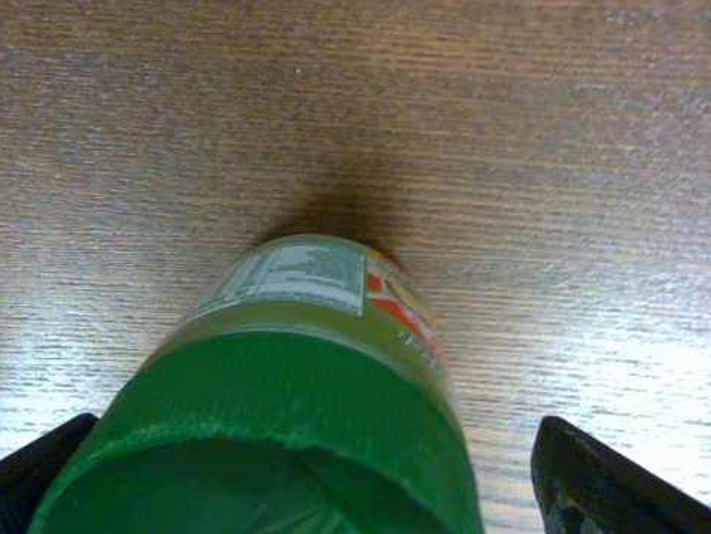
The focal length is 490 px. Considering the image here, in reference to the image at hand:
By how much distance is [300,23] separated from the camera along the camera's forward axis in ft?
0.393

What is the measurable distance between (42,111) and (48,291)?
2.20 inches

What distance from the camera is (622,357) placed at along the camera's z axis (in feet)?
0.476

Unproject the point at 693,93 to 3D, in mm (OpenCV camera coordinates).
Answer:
(81, -42, 123)

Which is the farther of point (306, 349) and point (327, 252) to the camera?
point (327, 252)

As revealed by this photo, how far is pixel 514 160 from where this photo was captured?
12.9 cm

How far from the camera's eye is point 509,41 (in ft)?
0.394

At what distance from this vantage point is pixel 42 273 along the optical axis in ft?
0.474

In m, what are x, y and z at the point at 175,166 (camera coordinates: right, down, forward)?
(-0.051, -0.028, 0.132)

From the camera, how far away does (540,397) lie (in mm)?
150

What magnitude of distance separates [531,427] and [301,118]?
0.115m

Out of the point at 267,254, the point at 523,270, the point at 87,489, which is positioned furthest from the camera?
the point at 523,270

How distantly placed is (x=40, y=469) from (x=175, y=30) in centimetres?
10.6

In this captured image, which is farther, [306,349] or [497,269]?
[497,269]

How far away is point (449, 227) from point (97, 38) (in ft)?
0.352

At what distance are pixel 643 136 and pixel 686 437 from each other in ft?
0.301

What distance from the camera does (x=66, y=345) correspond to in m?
0.152

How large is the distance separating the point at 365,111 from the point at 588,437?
0.290 feet

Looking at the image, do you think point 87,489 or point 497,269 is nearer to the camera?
point 87,489

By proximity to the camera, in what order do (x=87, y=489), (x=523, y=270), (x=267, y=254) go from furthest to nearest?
(x=523, y=270)
(x=267, y=254)
(x=87, y=489)

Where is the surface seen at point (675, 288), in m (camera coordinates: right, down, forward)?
(0.086, 0.006, 0.138)

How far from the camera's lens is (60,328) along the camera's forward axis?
0.150 m

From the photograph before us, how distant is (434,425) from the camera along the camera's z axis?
74 millimetres
